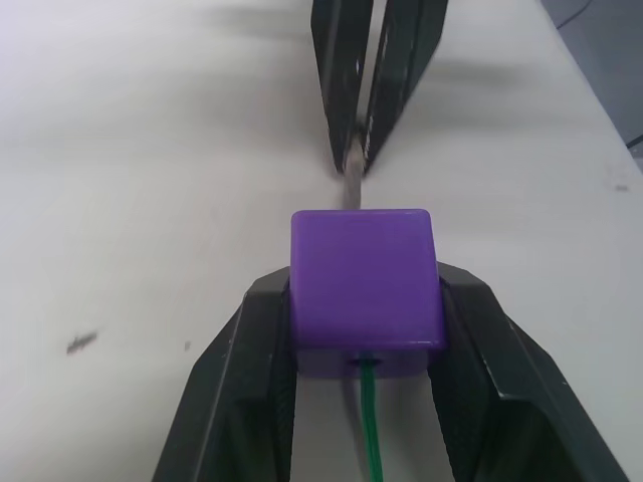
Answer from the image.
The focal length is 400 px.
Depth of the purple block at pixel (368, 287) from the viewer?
7.6 centimetres from the camera.
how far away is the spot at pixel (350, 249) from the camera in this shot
Depth: 8.0 centimetres.
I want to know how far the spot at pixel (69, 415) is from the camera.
Depth: 8.7 centimetres.
